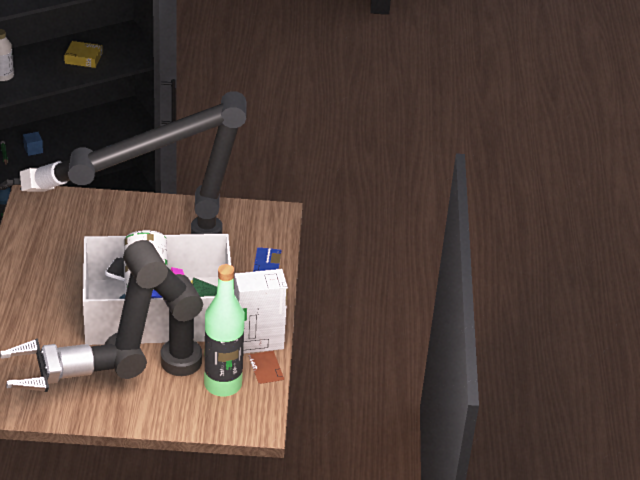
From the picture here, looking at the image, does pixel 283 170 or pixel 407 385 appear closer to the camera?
pixel 407 385

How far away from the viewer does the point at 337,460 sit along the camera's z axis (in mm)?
3846

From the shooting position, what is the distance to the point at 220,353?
301.4cm

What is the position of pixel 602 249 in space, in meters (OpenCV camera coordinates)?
(0.820, 0.028, 4.531)

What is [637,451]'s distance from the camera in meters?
3.928

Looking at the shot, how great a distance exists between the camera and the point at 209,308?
2.983 metres

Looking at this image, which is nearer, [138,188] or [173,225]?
[173,225]

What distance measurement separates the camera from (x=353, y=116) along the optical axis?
16.298 feet

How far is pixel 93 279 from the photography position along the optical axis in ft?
10.911

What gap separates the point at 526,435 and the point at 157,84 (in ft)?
4.184

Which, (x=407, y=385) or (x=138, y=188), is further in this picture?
(x=138, y=188)

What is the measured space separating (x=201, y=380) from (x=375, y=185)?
1690 millimetres

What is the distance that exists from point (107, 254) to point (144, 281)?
0.387m

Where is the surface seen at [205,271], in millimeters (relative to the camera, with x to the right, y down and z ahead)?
(-245, 67, 3343)

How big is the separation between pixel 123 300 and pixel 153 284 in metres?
0.196

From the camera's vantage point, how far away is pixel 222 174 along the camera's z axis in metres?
3.337

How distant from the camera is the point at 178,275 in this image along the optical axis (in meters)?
3.043

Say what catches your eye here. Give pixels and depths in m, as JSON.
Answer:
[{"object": "bottle", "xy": [224, 338], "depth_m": 2.988}, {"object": "card", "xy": [267, 259], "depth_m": 3.414}]
